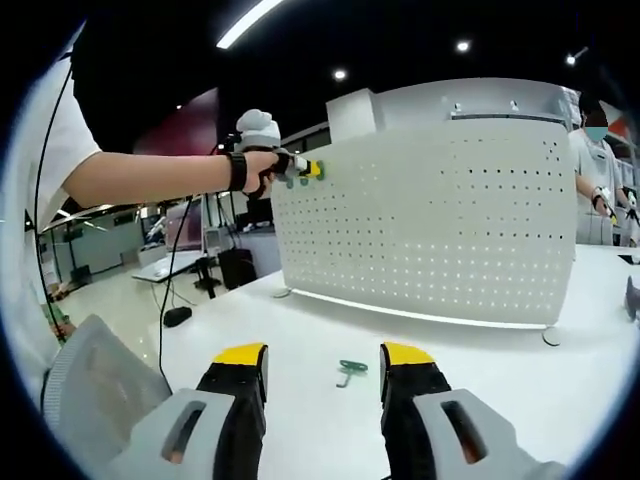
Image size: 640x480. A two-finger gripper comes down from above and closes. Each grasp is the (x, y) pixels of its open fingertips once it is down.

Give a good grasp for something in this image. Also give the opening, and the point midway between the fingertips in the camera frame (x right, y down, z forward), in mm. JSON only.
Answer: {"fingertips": [[355, 358], [355, 380]], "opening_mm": 48, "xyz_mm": [48, 183, 278]}

